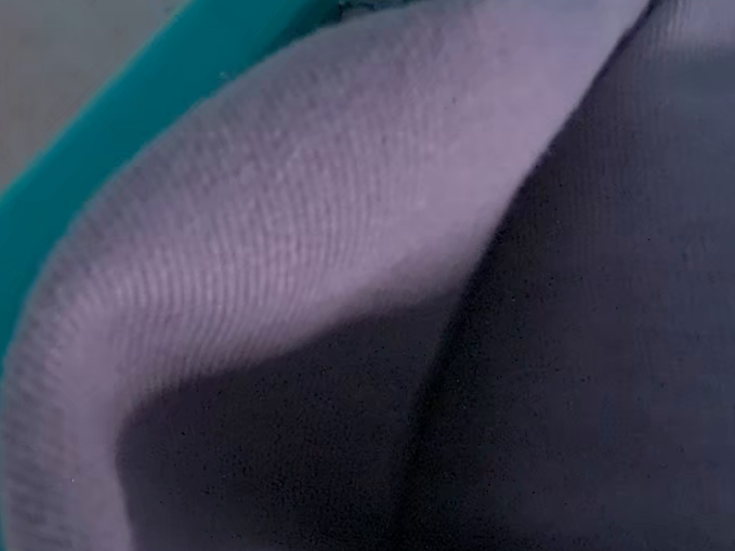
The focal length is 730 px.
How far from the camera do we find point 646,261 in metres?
0.109

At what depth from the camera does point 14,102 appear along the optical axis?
17.9 cm

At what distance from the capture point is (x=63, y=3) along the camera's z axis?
0.193 m

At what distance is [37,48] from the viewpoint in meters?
0.186

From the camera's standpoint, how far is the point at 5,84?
17.8 cm

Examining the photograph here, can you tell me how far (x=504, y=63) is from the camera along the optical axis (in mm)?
102
